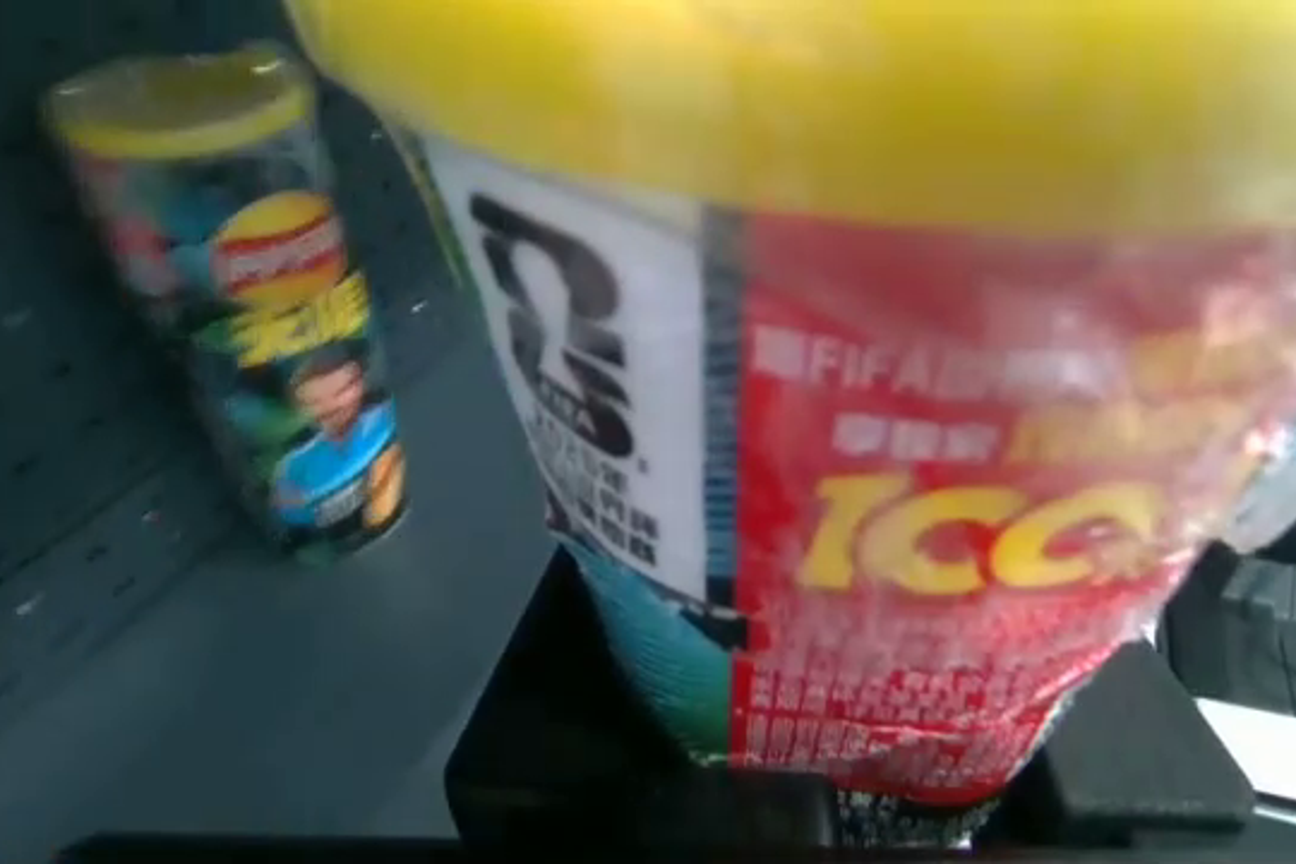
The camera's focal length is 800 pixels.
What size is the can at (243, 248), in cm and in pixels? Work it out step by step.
True size ≈ 19.3 cm
Edges: (161, 58), (369, 538)
Size in the image = sqrt((369 - 161)^2 + (538 - 58)^2) = 523 px
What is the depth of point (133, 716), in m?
0.303
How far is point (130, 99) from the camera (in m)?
0.241
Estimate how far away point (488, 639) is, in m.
0.345
